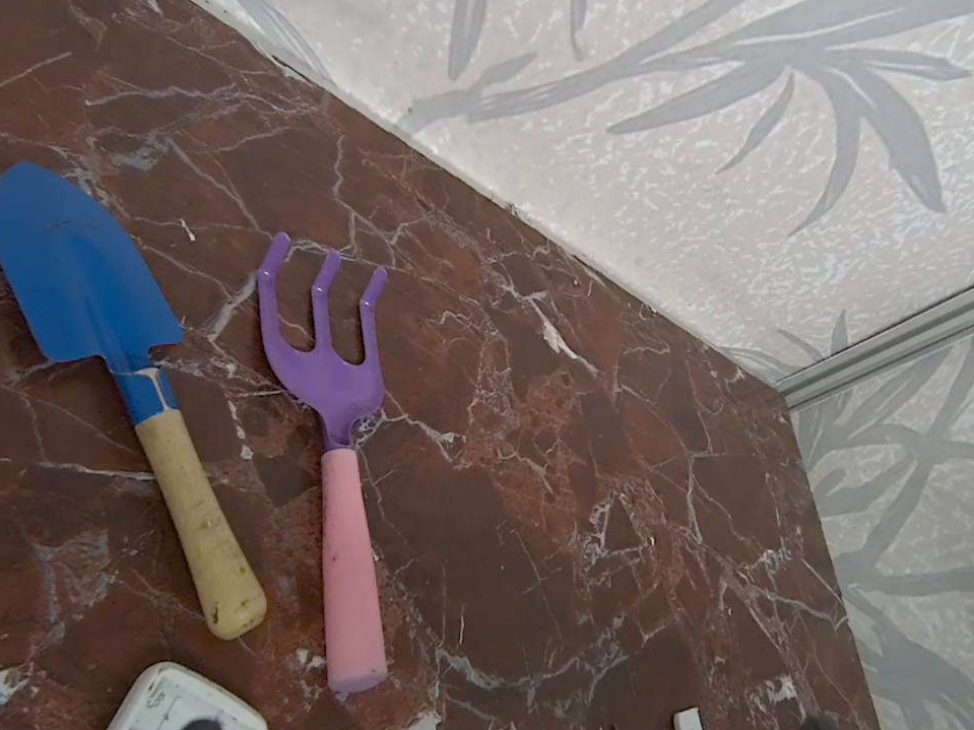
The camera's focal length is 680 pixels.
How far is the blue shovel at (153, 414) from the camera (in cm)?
27.8
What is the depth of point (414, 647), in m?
0.341
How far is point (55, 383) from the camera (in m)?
0.274
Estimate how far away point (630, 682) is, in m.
0.441
